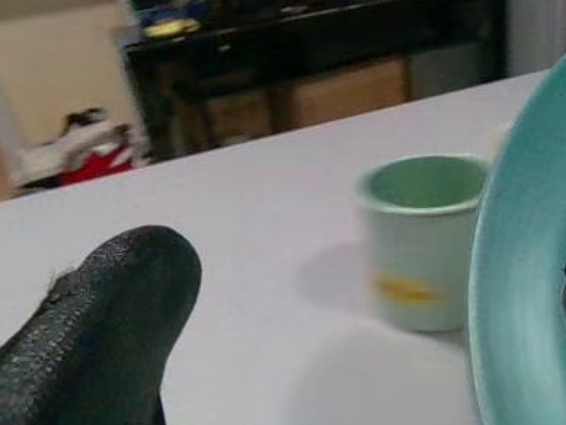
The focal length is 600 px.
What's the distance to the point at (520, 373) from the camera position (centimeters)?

14.2 cm.

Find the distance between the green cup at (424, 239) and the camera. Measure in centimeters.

31.8 cm.

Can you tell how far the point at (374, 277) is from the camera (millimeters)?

343 mm.

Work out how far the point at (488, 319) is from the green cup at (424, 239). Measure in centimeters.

17.1 cm.

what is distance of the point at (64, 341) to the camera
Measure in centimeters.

6.8 cm.

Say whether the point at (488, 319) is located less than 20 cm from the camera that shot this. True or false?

True.

